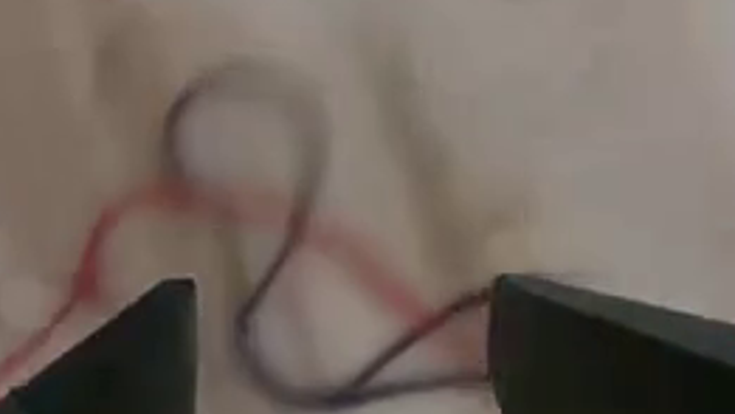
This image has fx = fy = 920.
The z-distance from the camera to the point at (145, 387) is 8 centimetres.
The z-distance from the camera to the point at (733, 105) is 21 centimetres.
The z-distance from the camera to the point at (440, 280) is 22 centimetres.
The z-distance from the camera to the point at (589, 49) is 21 centimetres.
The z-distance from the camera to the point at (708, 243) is 22 centimetres.
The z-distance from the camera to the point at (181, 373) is 9 centimetres.
